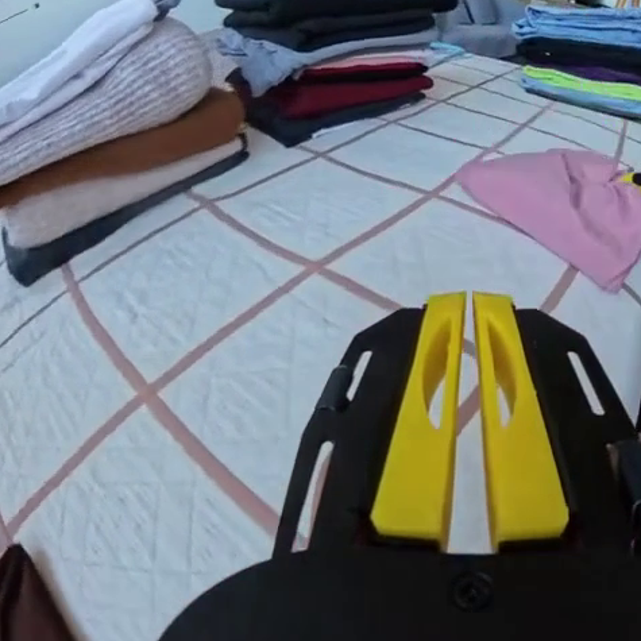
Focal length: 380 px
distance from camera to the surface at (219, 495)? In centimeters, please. 26.7 cm
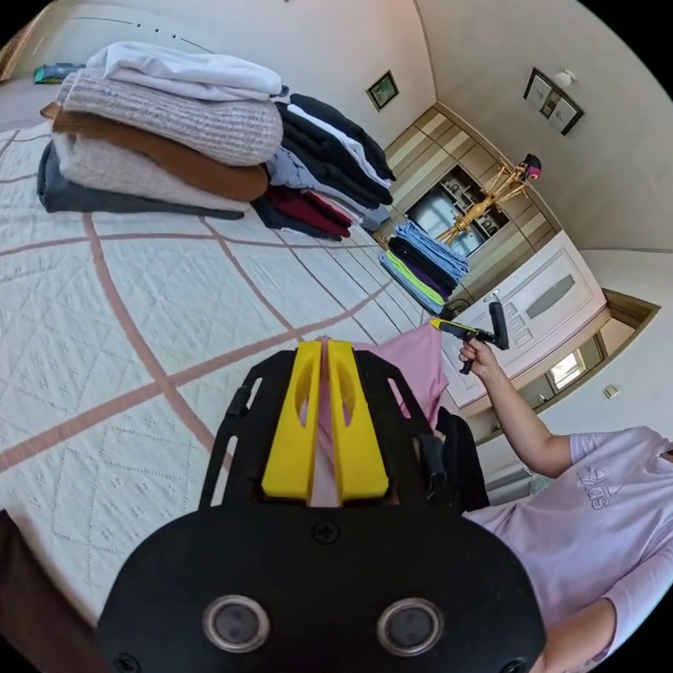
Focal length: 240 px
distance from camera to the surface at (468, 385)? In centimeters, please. 272.2 cm
